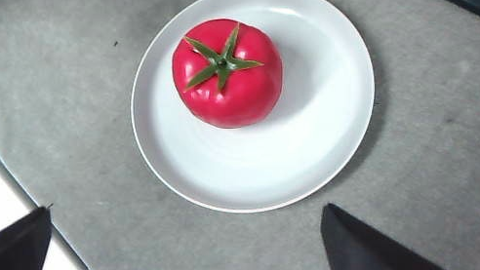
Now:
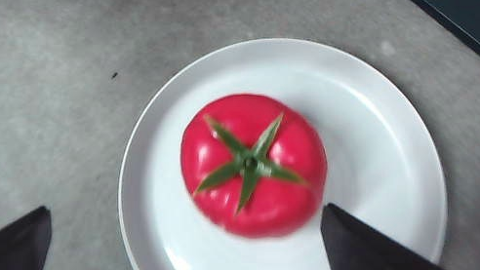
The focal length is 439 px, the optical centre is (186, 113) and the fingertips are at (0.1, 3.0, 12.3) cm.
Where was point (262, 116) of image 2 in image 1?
[226, 29]
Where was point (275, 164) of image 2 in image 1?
[239, 60]
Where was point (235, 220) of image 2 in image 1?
[217, 106]
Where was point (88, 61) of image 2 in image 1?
[93, 38]
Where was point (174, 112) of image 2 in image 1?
[166, 56]
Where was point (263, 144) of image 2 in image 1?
[229, 48]
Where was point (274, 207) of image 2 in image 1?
[243, 90]
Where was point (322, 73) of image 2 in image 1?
[275, 6]
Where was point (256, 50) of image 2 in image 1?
out of view
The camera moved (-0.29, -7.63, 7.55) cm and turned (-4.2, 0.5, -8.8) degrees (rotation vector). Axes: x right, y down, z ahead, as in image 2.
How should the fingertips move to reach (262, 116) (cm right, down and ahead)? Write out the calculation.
In image 1: (226, 29)
Lens distortion: small
Without the rotation = (226, 29) rotated by (4.2, -0.5, 8.8) degrees = (238, 2)
Disparity in y = 2 - 116 = -114 px
Pixels from centre = 2 - 113 = -111 px
Depth = (focal length · move down - pixels from centre · move ahead) / disparity = (439 · (-7.63) - (-111) · 7.55) / (-114) = (-3349.57 - (-838.05)) / (-114) = -2511.52 / (-114) = 22.0 cm
Right of the camera = (x - centre x) · depth / focal length = (262 - 186) · 22.0 / 439 = 3.8 cm
Down from the camera = (y - centre y) · depth / focal length = (116 - 113) · 22.0 / 439 = 0.2 cm
From the fingertips = (right, down, depth) - fingertips = (3.8, 0.2, 22.0) - (0.1, 3.0, 12.3) = (3.7, -2.8, 9.7) cm
Would the fingertips close on that exact spot? no
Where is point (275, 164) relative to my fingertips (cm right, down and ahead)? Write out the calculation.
In image 1: (239, 60)
Lens distortion: small
Without the rotation = (239, 60) rotated by (4.2, -0.5, 8.8) degrees = (246, 36)
Disparity in y = 36 - 164 = -128 px
Pixels from centre = 36 - 113 = -77 px
Depth = (focal length · move down - pixels from centre · move ahead) / disparity = (439 · (-7.63) - (-77) · 7.55) / (-128) = (-3349.57 - (-581.35)) / (-128) = -2768.22 / (-128) = 21.6 cm
Right of the camera = (x - centre x) · depth / focal length = (275 - 186) · 21.6 / 439 = 4.4 cm
Down from the camera = (y - centre y) · depth / focal length = (164 - 113) · 21.6 / 439 = 2.5 cm
From the fingertips = (right, down, depth) - fingertips = (4.4, 2.5, 21.6) - (0.1, 3.0, 12.3) = (4.3, -0.5, 9.3) cm
Would the fingertips close on that exact spot? no
